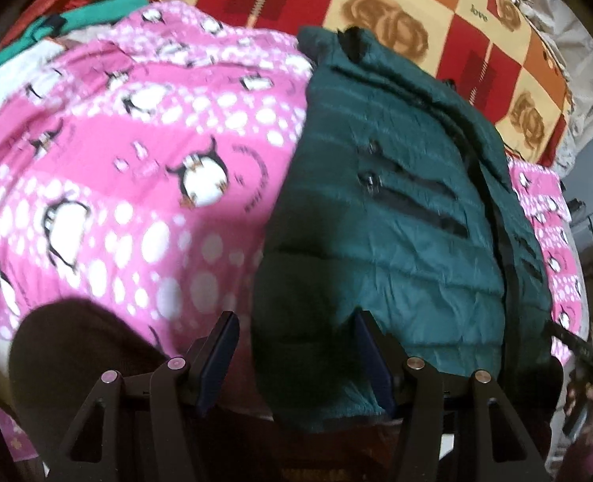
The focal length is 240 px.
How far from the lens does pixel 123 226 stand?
4.92 inches

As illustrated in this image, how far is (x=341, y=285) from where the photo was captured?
0.388ft

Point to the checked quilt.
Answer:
[476,11]

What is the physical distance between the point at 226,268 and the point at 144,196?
76 mm

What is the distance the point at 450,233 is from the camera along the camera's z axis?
0.163 meters

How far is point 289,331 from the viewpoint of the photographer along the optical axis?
4.17 inches

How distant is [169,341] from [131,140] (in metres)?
0.151

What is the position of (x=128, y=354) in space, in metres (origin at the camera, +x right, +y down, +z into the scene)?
(-0.096, 0.063, 0.103)

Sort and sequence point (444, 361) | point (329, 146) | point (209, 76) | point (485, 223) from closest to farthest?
point (444, 361), point (329, 146), point (485, 223), point (209, 76)

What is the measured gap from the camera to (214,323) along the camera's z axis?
12.4 centimetres

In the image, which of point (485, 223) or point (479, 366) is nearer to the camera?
point (479, 366)

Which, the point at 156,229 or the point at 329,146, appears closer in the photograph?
the point at 156,229

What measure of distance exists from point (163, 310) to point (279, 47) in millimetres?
366

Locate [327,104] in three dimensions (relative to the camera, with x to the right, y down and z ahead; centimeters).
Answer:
(2.6, -11.9, 18.7)

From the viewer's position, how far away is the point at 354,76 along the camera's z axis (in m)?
0.235

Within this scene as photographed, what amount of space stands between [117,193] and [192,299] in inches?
3.60

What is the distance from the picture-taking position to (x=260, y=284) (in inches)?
4.50

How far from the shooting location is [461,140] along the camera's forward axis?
0.909 feet

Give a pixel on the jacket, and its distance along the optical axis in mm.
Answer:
(396, 224), 147 mm
